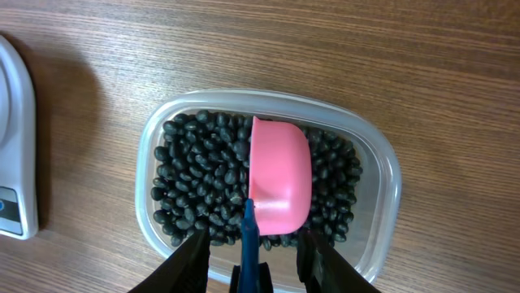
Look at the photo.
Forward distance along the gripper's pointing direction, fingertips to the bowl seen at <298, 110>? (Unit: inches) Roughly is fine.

3 in

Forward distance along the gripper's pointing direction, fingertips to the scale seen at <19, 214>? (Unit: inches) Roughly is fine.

6 in

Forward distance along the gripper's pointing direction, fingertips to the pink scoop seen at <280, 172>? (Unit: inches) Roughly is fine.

2 in

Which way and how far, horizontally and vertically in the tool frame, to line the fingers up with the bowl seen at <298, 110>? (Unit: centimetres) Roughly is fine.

right by 2 cm, up by 3 cm

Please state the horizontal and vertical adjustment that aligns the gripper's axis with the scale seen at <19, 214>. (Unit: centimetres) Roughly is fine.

left by 25 cm, down by 11 cm

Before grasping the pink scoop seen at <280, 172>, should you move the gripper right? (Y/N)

Y

